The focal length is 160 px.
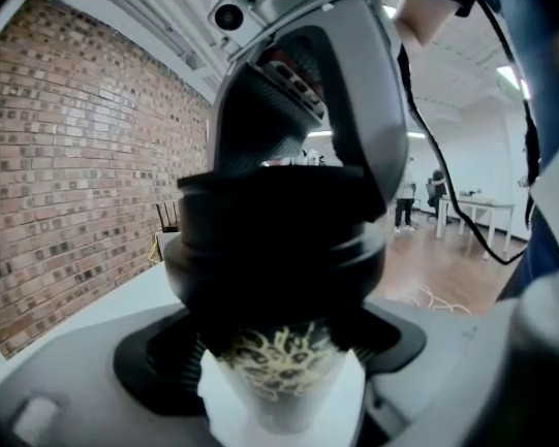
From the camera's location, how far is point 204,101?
1580 mm

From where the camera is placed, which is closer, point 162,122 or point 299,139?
point 299,139

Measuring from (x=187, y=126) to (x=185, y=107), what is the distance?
217 mm

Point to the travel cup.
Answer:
[282, 369]

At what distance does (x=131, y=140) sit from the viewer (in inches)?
29.16

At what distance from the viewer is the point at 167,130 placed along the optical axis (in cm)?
107.3

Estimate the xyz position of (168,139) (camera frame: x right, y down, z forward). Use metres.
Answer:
(-0.979, -0.755, 1.099)

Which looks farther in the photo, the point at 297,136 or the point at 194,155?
the point at 194,155

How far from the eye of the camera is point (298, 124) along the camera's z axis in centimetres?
12.2

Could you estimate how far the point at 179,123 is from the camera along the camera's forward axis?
3.954 feet

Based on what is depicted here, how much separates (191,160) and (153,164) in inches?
20.67

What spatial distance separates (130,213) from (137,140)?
1.768 feet

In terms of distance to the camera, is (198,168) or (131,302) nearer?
(131,302)

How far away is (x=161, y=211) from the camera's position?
3.443 ft

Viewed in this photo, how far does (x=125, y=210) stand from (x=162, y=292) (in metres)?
0.881

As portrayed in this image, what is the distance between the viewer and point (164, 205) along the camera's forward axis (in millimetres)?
1086

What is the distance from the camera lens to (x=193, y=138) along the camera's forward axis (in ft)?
4.748

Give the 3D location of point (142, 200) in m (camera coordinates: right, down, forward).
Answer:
(-0.974, -0.162, 0.870)
